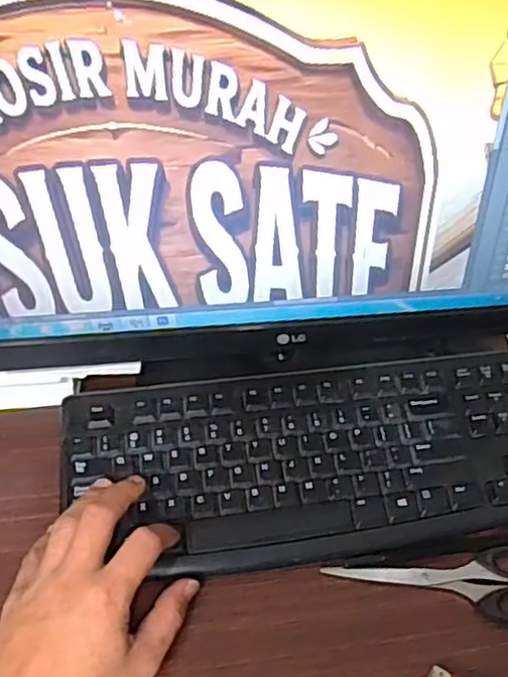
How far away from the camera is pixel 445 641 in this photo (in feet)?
1.269

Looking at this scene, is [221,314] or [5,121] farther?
[221,314]

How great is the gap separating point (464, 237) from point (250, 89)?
0.162 metres

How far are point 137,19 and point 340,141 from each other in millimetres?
116

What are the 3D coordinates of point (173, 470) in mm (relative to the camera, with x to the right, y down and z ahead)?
(-55, 96, 469)

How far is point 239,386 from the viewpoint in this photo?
1.701ft

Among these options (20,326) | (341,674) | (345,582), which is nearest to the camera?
(341,674)

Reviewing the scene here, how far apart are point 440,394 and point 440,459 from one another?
0.061 meters

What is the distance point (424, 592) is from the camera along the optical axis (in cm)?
41.2

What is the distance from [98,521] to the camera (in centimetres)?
39.4

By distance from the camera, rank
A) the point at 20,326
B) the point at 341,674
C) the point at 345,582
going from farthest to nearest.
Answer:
the point at 20,326
the point at 345,582
the point at 341,674

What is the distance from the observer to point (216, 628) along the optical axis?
16.00 inches

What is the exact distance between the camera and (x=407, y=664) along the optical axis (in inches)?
14.87

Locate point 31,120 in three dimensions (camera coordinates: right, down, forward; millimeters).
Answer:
(-109, -105, 379)

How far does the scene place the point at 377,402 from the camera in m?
0.503

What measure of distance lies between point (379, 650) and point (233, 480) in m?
0.154

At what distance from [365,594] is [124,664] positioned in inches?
6.16

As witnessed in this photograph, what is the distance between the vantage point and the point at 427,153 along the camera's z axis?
0.401 m

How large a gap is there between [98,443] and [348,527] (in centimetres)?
18.8

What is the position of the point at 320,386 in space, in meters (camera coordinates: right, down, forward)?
(0.052, 0.039, 0.513)

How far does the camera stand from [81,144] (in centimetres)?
38.8

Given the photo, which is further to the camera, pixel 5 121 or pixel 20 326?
pixel 20 326
